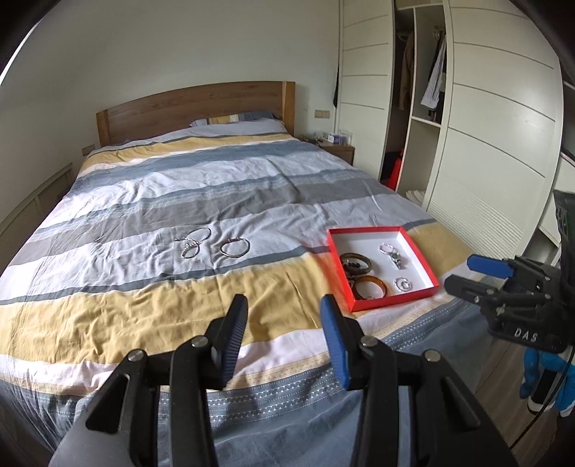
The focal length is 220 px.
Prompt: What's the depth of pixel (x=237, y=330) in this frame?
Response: Estimated at 9.2 cm.

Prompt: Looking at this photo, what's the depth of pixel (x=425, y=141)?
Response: It's roughly 135.2 cm from the lens.

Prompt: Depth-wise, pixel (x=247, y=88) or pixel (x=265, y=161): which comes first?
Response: It looks like pixel (x=265, y=161) is nearer.

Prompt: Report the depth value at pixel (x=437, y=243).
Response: Roughly 51.4 cm from the viewpoint.

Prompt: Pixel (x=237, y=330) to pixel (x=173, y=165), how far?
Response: approx 118.5 cm

